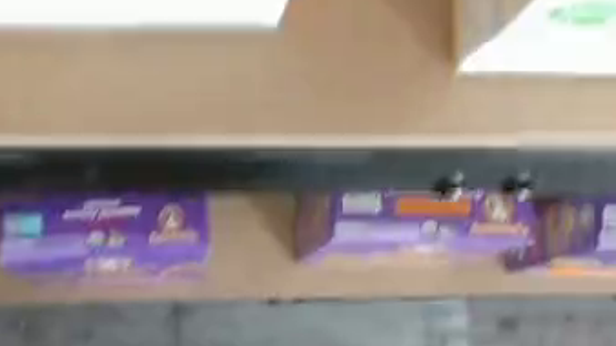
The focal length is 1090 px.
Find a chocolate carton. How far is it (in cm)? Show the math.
Location: (73, 234)
Edges: (0, 235), (208, 235)
Size in pixels = 208 - 0 = 208 px
Real size: about 13.5 cm
Depth = focal length * real size / size in pixels = 1090 * 13.5 / 208 = 70.7 cm
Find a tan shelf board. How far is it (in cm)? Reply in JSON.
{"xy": [252, 268], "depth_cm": 92.3}
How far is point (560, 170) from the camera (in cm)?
31.6
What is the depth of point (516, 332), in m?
0.996
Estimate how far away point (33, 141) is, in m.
0.273
